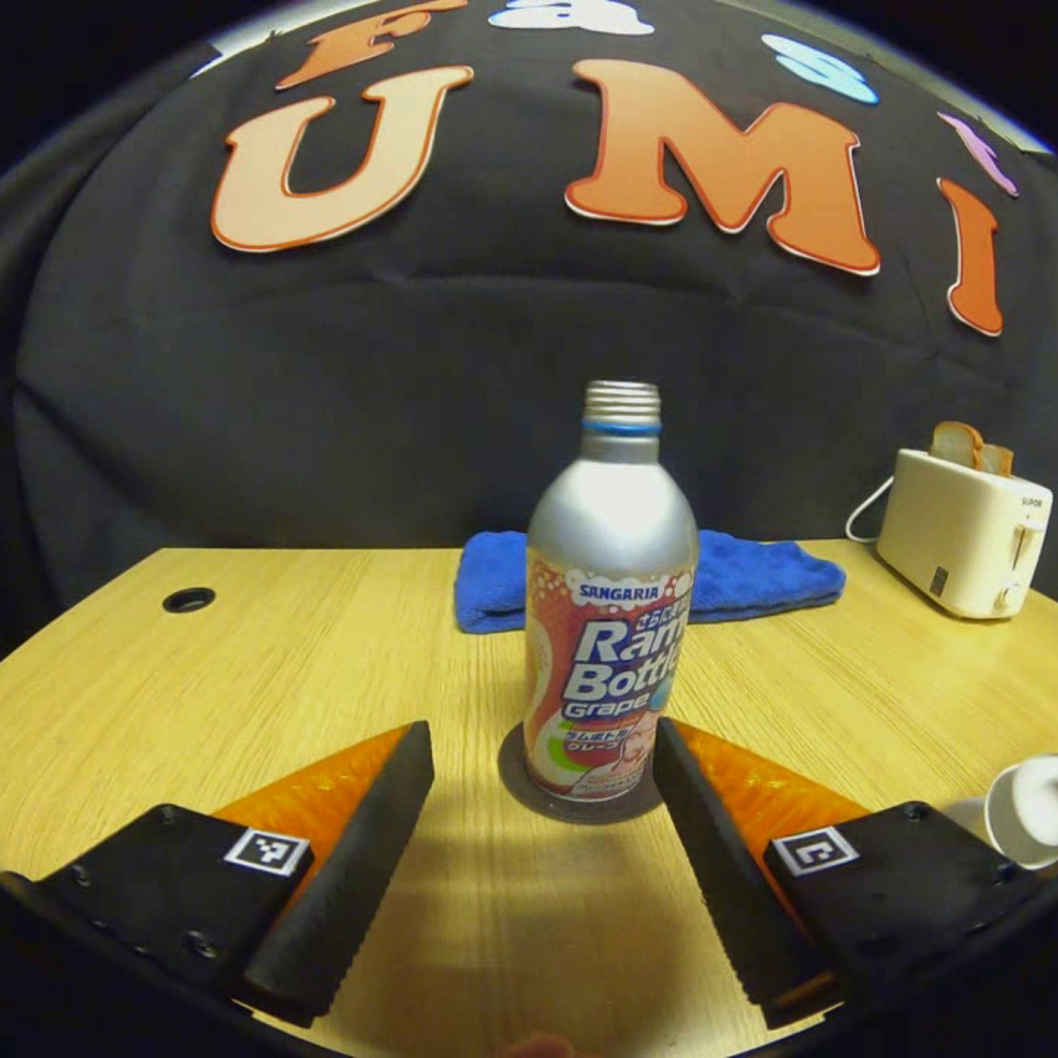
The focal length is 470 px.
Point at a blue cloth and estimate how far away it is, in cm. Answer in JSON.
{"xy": [758, 578], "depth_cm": 34.5}
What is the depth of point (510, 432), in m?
0.415
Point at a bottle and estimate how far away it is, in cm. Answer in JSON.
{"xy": [614, 526], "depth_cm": 12.7}
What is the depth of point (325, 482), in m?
0.418
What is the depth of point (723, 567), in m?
0.366
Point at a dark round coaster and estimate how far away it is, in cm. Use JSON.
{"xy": [641, 798], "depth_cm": 16.7}
